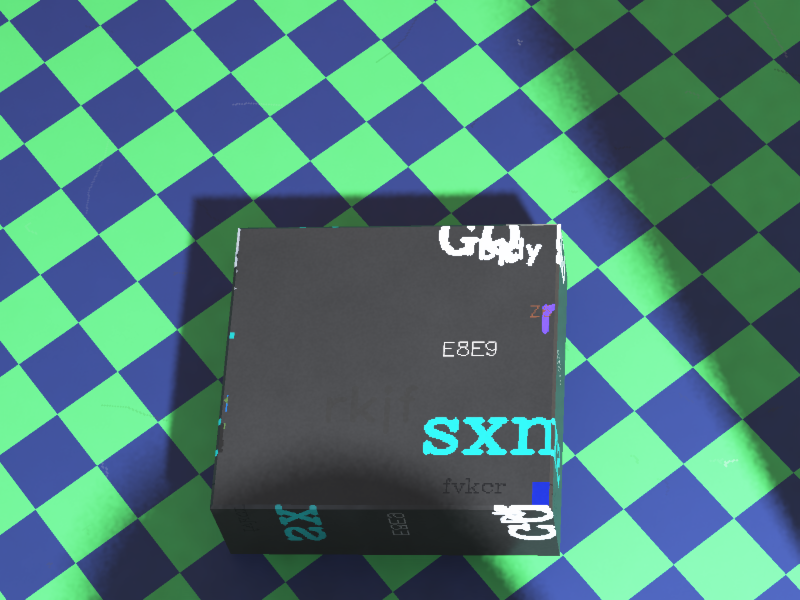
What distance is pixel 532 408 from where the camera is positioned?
1.932ft

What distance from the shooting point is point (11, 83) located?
27.15 inches

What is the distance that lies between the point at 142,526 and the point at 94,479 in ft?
0.062

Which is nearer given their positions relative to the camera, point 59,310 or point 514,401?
point 514,401

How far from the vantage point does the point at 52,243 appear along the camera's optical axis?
26.09 inches

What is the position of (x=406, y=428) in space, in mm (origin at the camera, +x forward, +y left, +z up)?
(590, -2, -31)

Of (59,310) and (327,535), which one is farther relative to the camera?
(59,310)

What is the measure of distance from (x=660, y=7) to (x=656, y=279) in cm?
8.5

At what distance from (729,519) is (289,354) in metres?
0.115

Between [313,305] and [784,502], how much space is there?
12.5cm

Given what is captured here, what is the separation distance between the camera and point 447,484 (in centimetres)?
58.2

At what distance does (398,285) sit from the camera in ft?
2.000

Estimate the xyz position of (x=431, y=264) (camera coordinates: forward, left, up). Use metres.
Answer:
(0.611, -0.008, 0.009)

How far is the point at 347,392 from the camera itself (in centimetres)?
59.7

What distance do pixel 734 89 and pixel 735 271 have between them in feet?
0.183

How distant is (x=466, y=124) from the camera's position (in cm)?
66.5

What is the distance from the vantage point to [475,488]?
581 millimetres

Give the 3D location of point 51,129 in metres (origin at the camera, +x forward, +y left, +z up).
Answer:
(0.681, 0.096, 0.047)

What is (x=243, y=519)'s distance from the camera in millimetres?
592
